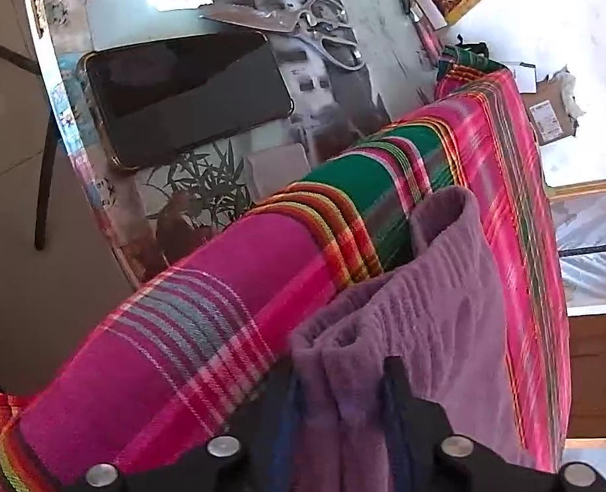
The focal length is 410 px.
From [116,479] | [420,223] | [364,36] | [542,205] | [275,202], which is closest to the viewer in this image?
[116,479]

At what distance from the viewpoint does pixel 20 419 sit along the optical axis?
77mm

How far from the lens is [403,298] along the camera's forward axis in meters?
0.14

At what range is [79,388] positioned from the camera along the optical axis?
0.09m

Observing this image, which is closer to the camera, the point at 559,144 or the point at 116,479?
the point at 116,479

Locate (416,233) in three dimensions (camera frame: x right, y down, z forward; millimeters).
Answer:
(56, -6, 194)

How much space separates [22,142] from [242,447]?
2.625ft

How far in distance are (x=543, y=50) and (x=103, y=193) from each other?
1441 millimetres

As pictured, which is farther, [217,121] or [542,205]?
[542,205]

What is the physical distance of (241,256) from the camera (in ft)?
0.43

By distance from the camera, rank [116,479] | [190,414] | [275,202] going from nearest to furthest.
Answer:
[116,479] < [190,414] < [275,202]

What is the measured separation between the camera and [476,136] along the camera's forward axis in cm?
31.2

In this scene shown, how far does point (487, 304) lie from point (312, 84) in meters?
0.26

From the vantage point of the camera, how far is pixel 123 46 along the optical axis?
21.4cm

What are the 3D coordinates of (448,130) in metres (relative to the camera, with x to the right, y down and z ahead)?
(0.099, -0.081, 0.260)

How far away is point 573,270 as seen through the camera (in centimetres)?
170.1

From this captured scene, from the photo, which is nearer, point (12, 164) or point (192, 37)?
point (192, 37)

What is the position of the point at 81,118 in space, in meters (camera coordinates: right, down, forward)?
(-0.123, -0.071, 0.193)

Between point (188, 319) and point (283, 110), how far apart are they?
0.23m

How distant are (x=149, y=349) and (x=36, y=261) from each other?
697mm

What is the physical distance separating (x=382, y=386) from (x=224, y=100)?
0.723ft

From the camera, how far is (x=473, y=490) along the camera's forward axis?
2.36 inches

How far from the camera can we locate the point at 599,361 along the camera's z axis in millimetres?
1348
